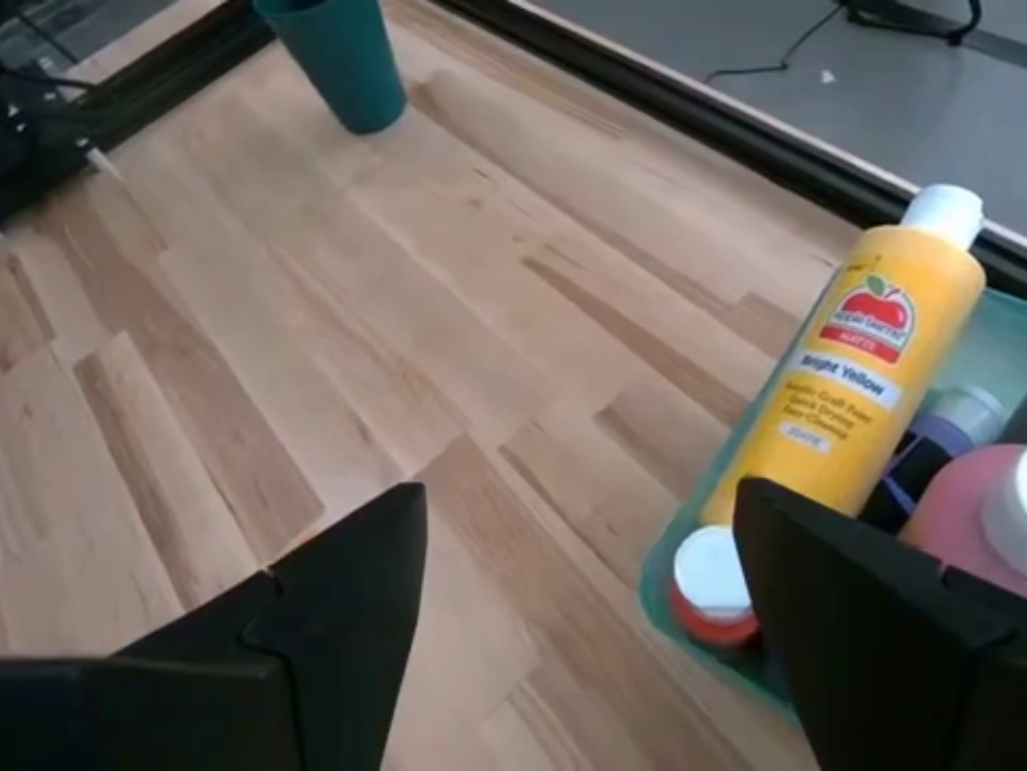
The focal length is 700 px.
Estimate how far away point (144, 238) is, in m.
0.532
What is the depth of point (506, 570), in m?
0.330
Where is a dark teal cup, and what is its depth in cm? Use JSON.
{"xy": [345, 41], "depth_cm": 46.4}
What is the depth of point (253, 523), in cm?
37.6
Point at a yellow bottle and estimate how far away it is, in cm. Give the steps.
Pixel: (901, 296)
Endpoints: (802, 339), (918, 403)
Size in pixels = √((918 - 802)² + (403 - 339)²) = 132 px
Physical size ≈ 4.6 cm
Depth = focal length × physical size / size in pixels = 700 × 4.6 / 132 = 24.4 cm
